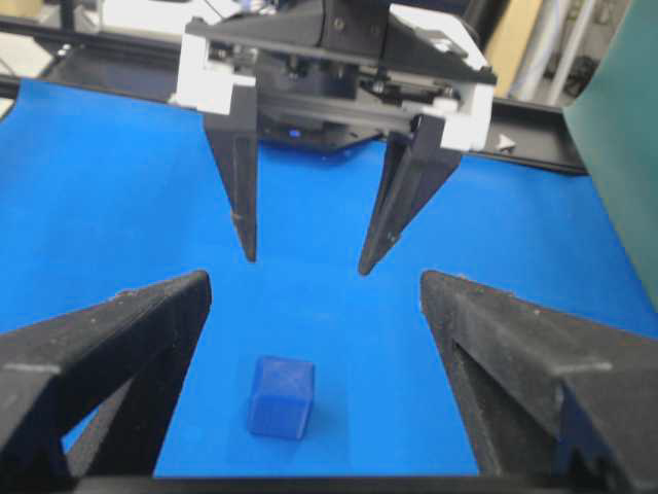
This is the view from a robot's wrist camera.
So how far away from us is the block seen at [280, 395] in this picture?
approx. 42.8 cm
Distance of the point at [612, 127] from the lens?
approx. 84.4 cm
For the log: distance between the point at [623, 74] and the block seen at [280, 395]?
approx. 66.7 cm
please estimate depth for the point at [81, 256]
approx. 57.9 cm
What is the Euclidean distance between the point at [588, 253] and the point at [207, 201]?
approx. 40.1 cm
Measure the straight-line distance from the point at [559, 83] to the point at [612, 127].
approx. 193.4 cm
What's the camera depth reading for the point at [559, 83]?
approx. 262.3 cm
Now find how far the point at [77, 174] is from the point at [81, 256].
approx. 13.6 cm
